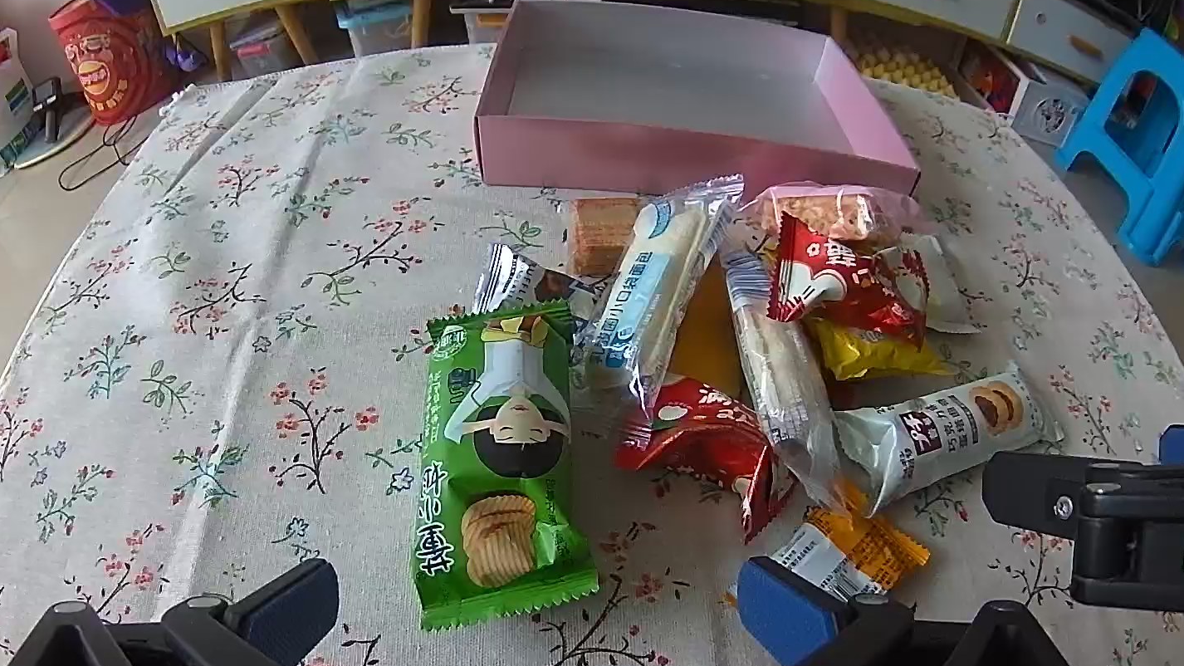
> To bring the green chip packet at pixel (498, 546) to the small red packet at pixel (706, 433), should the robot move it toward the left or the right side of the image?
right
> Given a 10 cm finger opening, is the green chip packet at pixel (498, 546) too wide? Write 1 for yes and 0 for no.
0
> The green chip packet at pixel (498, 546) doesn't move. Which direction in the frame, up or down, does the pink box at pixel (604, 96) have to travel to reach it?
down
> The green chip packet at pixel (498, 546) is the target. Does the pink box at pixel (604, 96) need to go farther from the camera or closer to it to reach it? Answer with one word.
closer
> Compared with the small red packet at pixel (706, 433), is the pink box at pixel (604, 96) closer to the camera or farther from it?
farther
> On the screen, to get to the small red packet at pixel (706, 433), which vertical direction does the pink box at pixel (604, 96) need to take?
down
